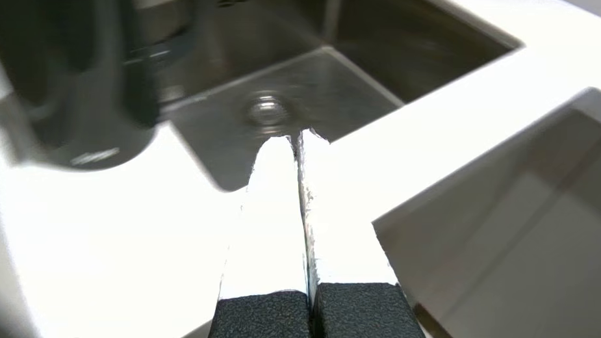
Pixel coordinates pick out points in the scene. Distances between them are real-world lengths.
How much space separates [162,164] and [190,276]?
140 mm

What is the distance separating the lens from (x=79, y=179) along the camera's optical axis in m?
0.412

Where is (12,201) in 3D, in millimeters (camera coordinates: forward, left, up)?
(386, 285, -32)

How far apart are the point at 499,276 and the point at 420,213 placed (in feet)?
1.537

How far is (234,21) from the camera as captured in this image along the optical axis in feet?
2.497

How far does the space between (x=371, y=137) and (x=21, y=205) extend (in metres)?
0.371

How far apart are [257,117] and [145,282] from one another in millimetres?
508

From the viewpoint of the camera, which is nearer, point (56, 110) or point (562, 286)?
point (56, 110)

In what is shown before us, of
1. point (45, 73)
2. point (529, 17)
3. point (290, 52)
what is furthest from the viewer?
point (290, 52)

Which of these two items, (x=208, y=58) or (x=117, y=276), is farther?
(x=208, y=58)

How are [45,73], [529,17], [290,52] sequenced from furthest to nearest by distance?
[290,52]
[529,17]
[45,73]

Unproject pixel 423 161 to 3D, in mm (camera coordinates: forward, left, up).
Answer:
(461, -128, 8)

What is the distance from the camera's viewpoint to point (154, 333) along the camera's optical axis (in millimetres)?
317

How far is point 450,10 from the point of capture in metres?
0.697

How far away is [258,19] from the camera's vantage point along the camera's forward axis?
78.7 cm

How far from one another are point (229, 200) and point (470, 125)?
28.8cm

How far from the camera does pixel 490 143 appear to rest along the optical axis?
484 millimetres

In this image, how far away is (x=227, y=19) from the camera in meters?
0.749

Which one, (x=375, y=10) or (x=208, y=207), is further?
(x=375, y=10)

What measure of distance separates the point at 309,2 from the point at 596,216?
599 mm

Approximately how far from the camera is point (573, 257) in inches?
28.62

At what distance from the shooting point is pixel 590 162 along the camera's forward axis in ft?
2.063

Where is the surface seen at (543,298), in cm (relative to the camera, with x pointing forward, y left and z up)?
(82.1, -44.5, -23.8)
